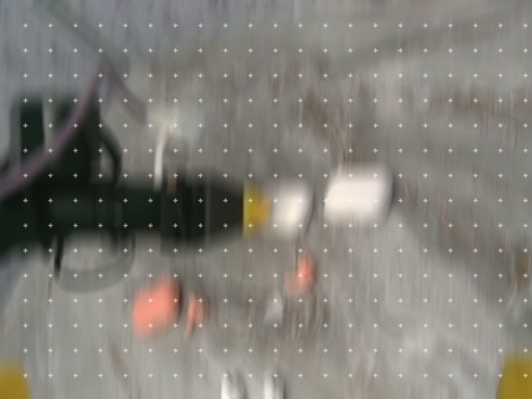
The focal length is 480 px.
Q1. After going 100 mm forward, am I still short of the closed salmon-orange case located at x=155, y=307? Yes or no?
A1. Yes

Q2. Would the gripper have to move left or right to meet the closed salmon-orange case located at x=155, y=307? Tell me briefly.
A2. My answer: left.

